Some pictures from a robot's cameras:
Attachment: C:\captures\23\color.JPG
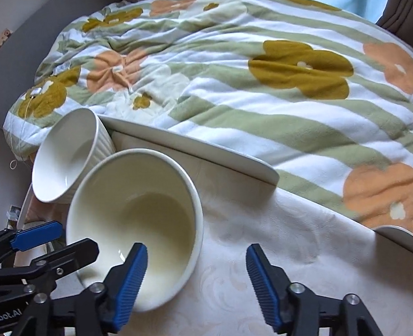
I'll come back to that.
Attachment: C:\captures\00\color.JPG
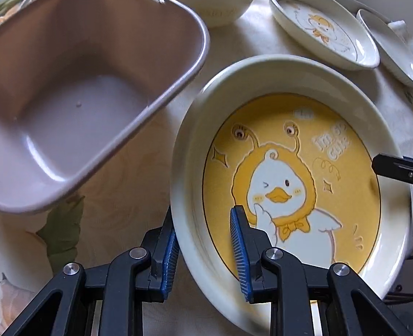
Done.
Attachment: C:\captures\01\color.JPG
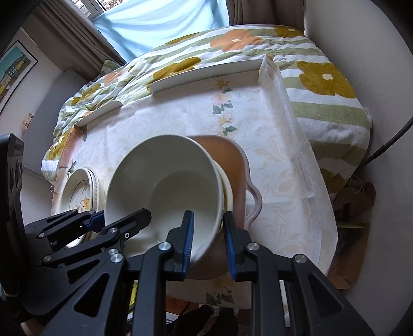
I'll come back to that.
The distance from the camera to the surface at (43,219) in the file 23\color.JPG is 8.3in.
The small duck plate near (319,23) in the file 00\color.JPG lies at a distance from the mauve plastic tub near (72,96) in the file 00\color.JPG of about 12.2in.
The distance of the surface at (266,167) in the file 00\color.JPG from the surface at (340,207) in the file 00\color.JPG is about 2.5in.
